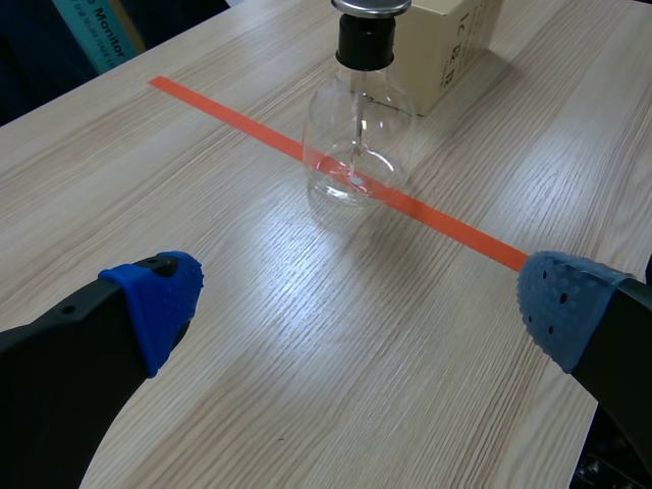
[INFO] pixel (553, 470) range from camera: 0.229 m
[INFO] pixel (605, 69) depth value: 0.465 m
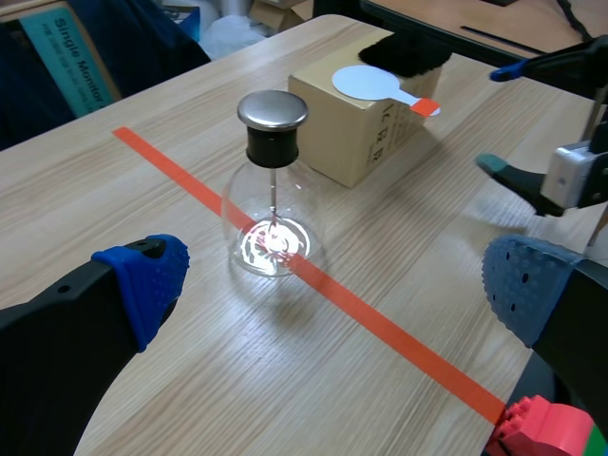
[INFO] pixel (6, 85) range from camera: 0.478 m
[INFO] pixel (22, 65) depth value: 0.489 m
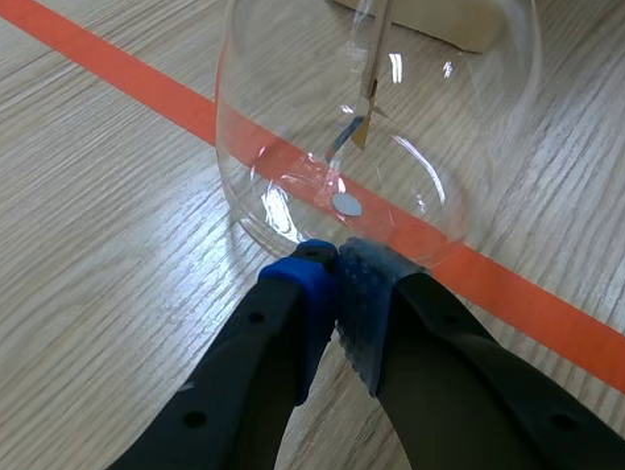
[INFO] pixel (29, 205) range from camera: 0.186 m
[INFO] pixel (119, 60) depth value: 0.236 m
